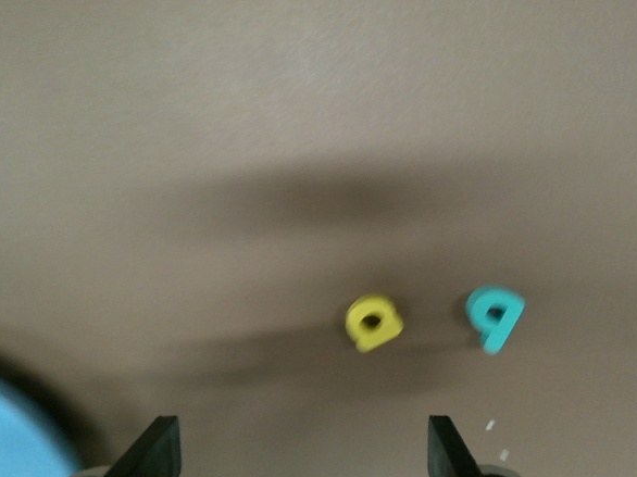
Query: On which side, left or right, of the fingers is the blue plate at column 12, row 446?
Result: Left
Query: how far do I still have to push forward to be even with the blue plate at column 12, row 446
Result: Approx. 60mm
